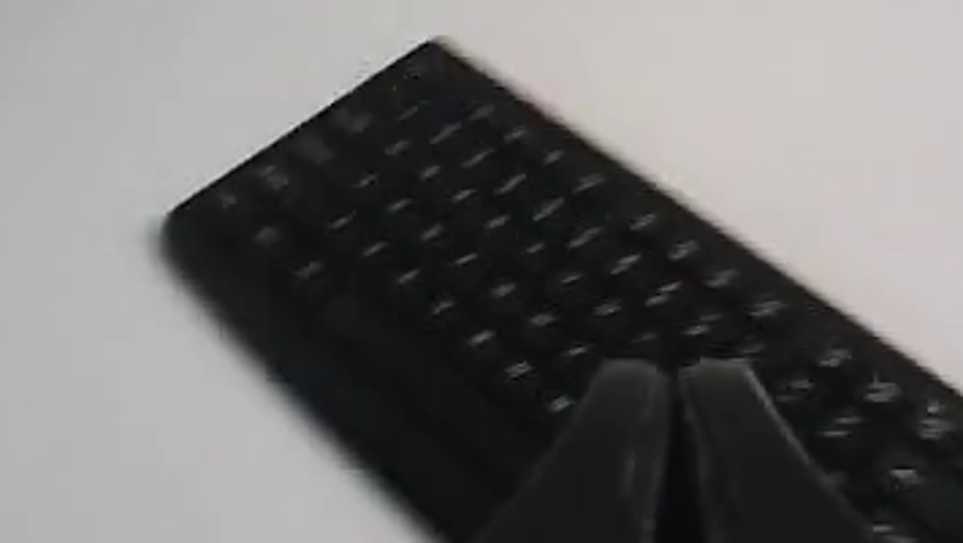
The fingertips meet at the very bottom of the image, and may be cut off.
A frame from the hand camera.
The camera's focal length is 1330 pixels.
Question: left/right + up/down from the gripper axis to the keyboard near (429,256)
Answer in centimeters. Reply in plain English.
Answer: It's 7.7 centimetres to the left and 12.3 centimetres down.

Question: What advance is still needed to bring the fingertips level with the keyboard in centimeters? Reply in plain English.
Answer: 32.8 centimetres more.

